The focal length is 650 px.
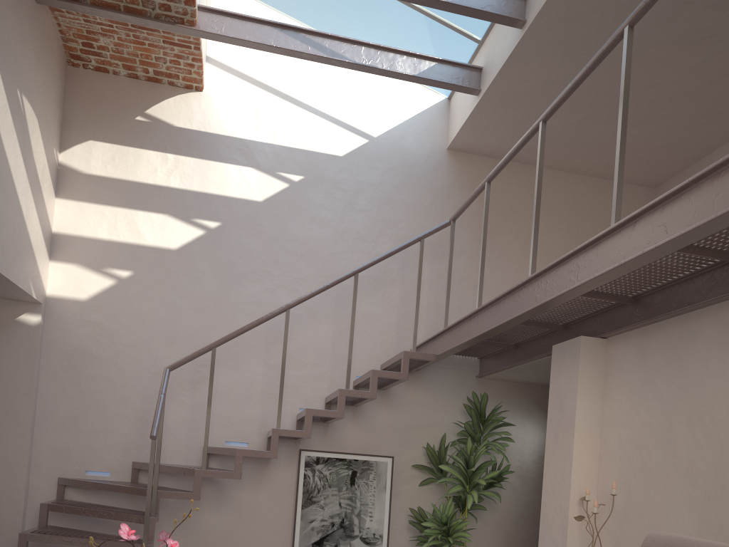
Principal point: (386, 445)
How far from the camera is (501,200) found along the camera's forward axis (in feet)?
21.4

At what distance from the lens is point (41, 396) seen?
5593 mm

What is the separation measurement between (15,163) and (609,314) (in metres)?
4.33

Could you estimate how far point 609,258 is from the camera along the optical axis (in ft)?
9.55

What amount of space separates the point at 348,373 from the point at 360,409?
3.21 ft

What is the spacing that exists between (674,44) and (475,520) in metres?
4.08

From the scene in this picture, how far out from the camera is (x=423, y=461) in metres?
6.33

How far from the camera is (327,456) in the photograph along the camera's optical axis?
6018 mm

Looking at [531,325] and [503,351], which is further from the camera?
[503,351]

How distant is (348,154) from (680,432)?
4338 millimetres

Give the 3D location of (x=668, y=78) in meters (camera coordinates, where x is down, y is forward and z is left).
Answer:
(-2.86, 5.03, -2.19)

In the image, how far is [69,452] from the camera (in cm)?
564

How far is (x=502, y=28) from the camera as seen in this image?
5.10 meters

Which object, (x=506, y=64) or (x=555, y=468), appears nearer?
(x=555, y=468)

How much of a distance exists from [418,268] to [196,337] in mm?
2116

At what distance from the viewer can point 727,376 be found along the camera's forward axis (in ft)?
10.2

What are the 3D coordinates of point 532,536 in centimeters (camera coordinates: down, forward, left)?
(92, 657, -149)

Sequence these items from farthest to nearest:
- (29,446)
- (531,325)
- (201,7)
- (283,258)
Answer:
(283,258) → (29,446) → (201,7) → (531,325)

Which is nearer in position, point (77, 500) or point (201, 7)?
point (201, 7)

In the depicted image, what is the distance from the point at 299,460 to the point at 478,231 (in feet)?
9.55

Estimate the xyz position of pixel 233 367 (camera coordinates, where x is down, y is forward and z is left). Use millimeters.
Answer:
(-719, 5945, 1411)

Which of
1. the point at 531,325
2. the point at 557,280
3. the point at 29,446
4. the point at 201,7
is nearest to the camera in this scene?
the point at 557,280

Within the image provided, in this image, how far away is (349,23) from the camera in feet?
19.3
